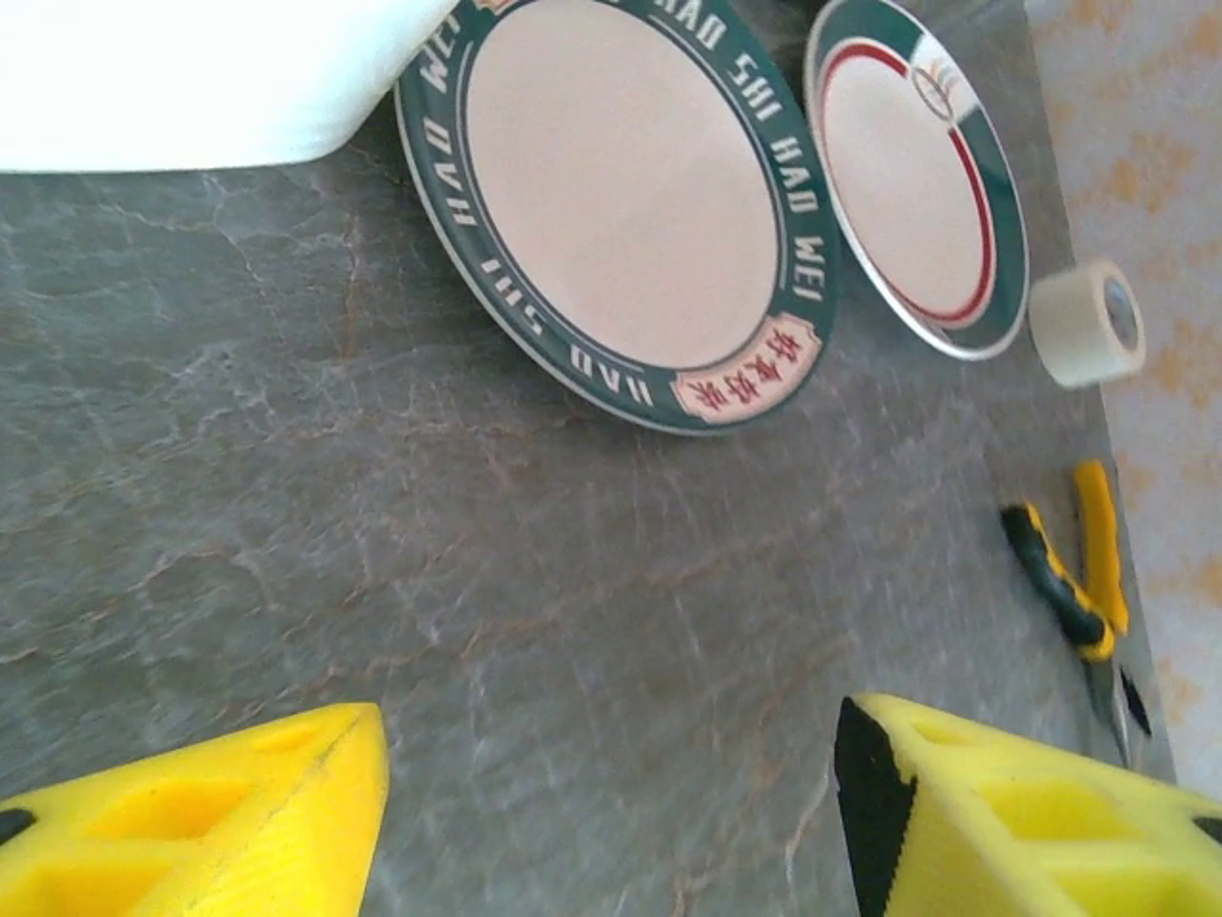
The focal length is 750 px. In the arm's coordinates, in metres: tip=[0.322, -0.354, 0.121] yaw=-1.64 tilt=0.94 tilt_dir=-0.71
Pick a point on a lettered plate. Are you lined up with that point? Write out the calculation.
Lettered plate: pixel (613, 161)
Going straight down, the gripper lands at: (334, 703)
Gap right in the image ≈ 0.075 m
Gap up in the image ≈ 0.171 m
Image right, in the arm's axes = (cos(yaw), sin(yaw)) = (cos(-1.64), sin(-1.64)) = (-0.069, -0.998)
Image up, in the arm's axes = (-sin(yaw), cos(yaw)) = (0.998, -0.069)
Move = gap right × image right + gap up × image up = 0.075 × (-0.069, -0.998) + 0.171 × (0.998, -0.069) = (0.165, -0.087) m
Target = tip + move = (0.322, -0.354) + (0.165, -0.087) = (0.487, -0.441) m
Length of the move = √(0.165² + (-0.087)²) = 0.187 m
Lined up (within 0.02 m)? 0.187 ≥ 0.02, so no
